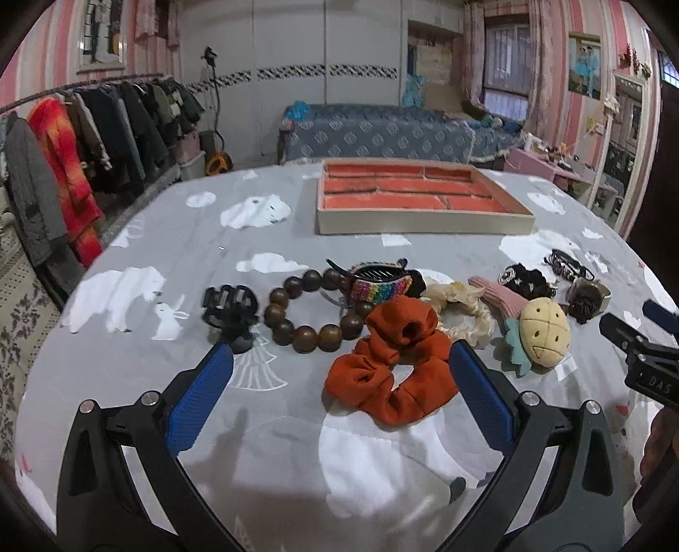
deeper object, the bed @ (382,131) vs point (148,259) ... The bed @ (382,131).
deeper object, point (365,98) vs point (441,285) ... Point (365,98).
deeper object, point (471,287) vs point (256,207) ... Point (256,207).
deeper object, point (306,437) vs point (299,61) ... Point (299,61).
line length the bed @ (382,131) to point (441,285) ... 1.56 meters.
